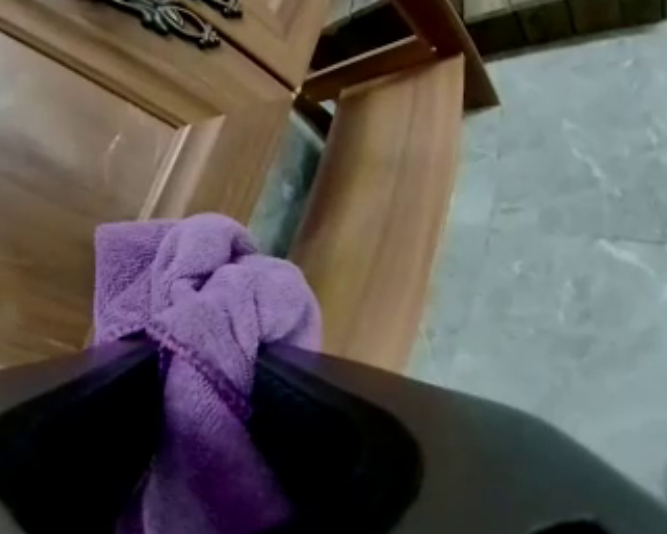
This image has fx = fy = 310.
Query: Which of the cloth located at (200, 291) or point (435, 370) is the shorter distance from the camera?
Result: the cloth located at (200, 291)
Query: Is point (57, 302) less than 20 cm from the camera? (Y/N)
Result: Y
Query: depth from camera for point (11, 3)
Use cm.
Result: 4.7 cm
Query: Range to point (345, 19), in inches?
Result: 18.5 in
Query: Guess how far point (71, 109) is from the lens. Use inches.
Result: 3.3 in
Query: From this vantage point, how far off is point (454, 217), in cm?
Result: 50.4 cm
